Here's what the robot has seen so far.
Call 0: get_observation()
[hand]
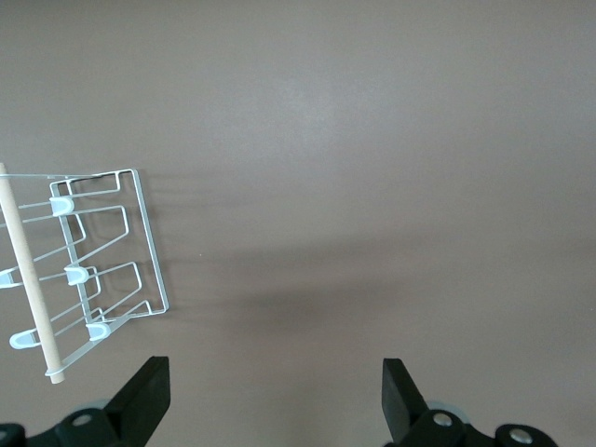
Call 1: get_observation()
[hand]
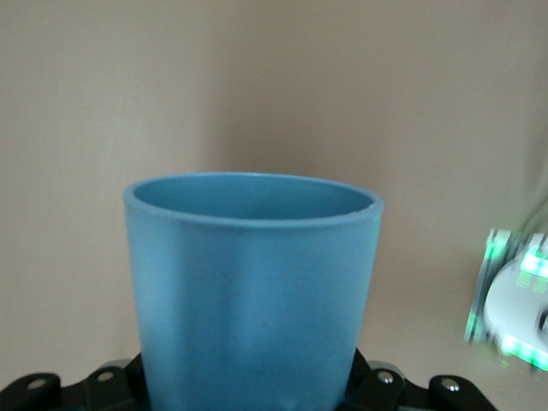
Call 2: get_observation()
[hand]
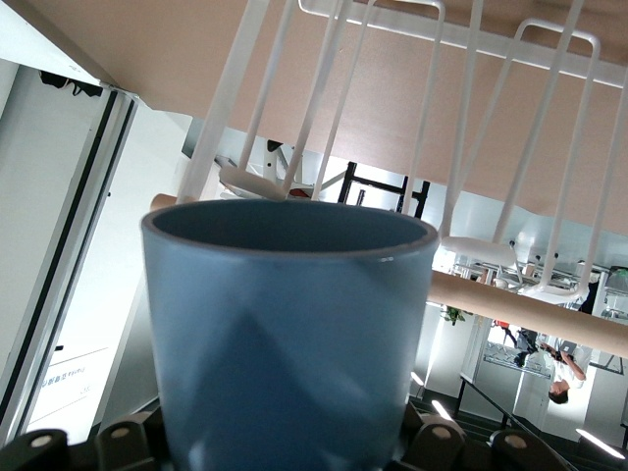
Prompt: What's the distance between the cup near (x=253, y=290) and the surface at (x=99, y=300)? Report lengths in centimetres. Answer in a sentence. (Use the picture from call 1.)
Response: The actual distance between the cup near (x=253, y=290) and the surface at (x=99, y=300) is close to 39.3 cm.

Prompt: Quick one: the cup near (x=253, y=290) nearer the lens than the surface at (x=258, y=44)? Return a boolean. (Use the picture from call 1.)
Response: true

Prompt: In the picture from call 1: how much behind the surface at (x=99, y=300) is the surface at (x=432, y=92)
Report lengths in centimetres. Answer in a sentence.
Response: Depth-wise, the surface at (x=432, y=92) exceeds the surface at (x=99, y=300) by 8.4 cm.

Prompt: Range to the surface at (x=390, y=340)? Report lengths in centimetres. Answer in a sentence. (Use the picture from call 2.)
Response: The scene depth at the surface at (x=390, y=340) is 8.8 cm.

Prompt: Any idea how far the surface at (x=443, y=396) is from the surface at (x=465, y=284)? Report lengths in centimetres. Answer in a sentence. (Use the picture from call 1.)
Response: A straight line from the surface at (x=443, y=396) to the surface at (x=465, y=284) would be 53.5 cm long.

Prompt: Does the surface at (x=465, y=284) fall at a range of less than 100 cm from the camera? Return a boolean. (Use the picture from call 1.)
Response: true

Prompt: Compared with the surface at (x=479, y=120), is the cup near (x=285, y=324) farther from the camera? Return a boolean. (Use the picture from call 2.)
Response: false

